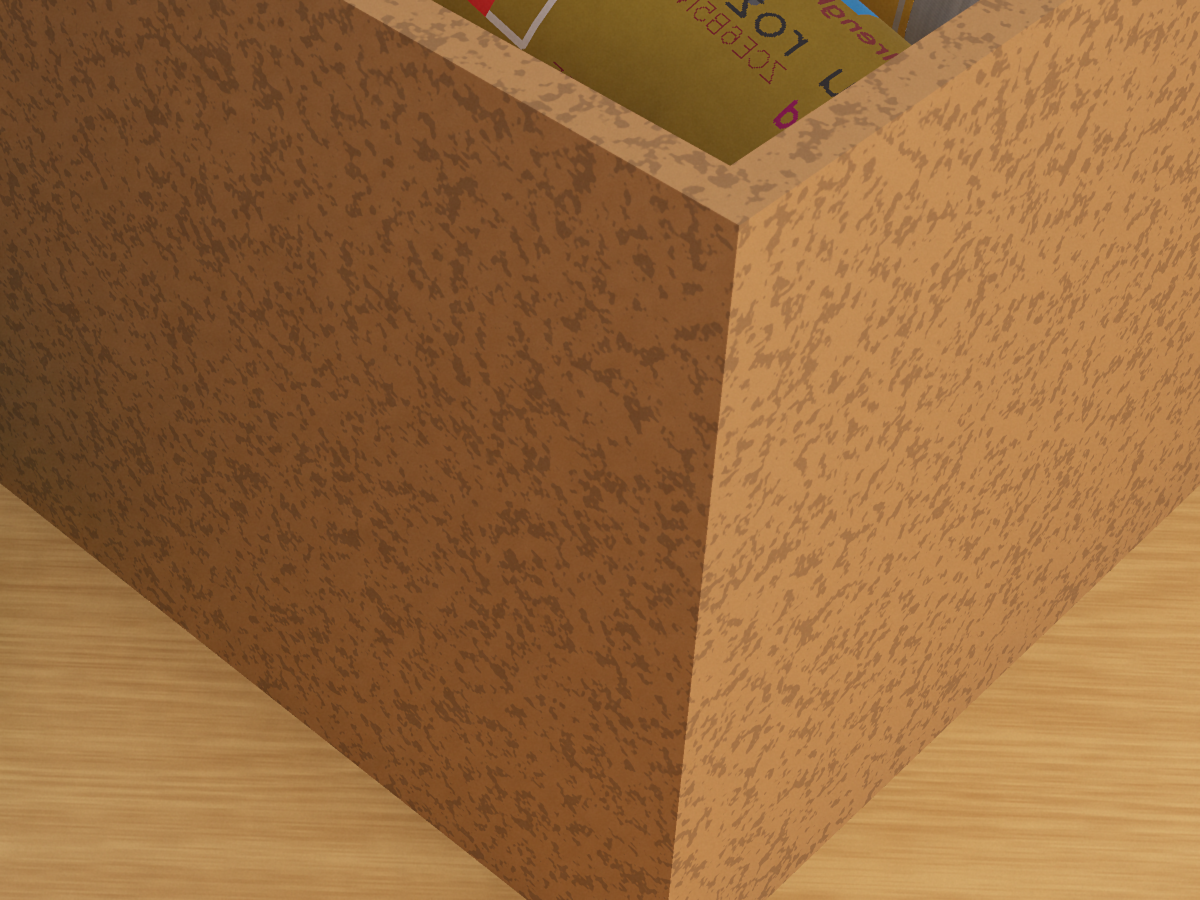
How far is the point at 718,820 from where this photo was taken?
1.230 ft

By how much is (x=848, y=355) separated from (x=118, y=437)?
0.166 metres

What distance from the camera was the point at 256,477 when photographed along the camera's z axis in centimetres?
40.0

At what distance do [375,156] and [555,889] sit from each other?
14.3 cm

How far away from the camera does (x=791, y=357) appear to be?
0.309 meters

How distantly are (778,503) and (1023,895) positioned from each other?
0.407 ft

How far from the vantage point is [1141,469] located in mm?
458

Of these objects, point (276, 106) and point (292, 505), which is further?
point (292, 505)

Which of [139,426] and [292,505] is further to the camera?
[139,426]

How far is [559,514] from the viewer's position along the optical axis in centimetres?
34.0

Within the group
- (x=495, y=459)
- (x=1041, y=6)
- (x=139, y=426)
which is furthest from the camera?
(x=139, y=426)

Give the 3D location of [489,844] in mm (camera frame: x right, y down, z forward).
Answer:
(-20, 71, 410)

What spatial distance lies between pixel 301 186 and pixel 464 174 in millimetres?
40

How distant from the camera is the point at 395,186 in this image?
0.326 metres

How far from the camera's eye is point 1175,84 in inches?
14.45

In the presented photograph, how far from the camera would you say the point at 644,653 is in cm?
34.3

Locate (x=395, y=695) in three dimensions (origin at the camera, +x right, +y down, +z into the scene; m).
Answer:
(-0.036, 0.043, 0.406)

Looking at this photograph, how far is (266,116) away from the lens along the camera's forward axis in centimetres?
34.0

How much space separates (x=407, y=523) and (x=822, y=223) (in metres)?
0.105

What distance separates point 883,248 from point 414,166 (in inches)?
2.60

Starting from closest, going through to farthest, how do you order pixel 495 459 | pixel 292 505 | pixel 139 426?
pixel 495 459 → pixel 292 505 → pixel 139 426

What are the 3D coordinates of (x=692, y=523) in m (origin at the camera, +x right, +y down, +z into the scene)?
(0.013, 0.010, 0.317)

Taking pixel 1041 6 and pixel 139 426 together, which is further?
pixel 139 426
